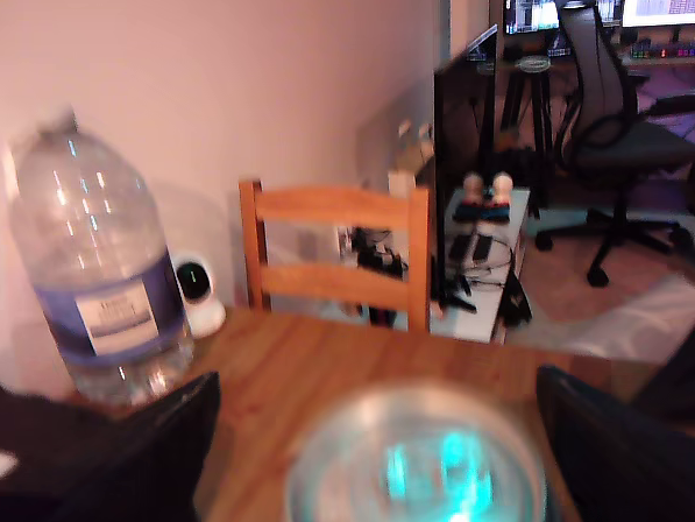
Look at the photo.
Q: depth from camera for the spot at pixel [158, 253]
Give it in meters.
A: 0.63
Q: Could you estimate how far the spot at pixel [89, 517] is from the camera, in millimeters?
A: 83
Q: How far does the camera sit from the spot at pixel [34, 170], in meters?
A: 0.55
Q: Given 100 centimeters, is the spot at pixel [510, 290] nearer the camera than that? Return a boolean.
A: false
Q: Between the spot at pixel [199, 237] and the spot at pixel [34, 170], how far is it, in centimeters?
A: 37
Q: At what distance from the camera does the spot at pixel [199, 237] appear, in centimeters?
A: 91
